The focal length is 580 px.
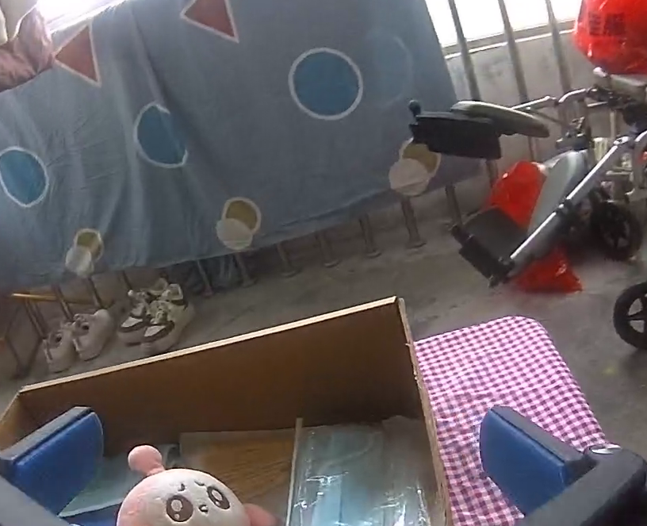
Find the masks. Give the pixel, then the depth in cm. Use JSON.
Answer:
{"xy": [361, 492], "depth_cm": 41.3}

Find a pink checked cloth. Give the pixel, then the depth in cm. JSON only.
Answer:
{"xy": [504, 372], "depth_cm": 52.1}

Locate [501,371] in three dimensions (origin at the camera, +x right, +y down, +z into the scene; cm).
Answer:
(16.4, 9.9, 52.2)

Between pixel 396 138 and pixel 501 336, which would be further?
pixel 396 138

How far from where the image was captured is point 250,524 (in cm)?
40.8

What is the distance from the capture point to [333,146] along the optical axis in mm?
1733

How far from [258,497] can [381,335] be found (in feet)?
0.535

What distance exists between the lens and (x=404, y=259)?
5.984ft

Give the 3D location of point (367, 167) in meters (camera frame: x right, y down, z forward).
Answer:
(0.132, -0.283, 1.756)

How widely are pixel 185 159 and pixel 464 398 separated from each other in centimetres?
142.6

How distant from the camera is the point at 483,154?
1.284m

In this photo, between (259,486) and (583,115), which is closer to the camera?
(259,486)

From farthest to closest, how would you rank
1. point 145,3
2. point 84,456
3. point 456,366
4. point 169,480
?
point 145,3 > point 456,366 > point 169,480 > point 84,456

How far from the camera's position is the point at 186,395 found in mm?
491

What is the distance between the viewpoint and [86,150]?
5.777 feet

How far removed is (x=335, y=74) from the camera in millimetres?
1640

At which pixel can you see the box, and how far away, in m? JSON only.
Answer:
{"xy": [218, 357], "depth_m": 0.477}

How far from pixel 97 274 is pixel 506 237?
1.394 metres

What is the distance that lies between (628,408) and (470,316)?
0.520 metres

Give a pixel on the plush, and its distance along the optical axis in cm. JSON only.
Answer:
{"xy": [180, 515], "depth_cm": 36.6}

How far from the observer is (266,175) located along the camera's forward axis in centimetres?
178.0
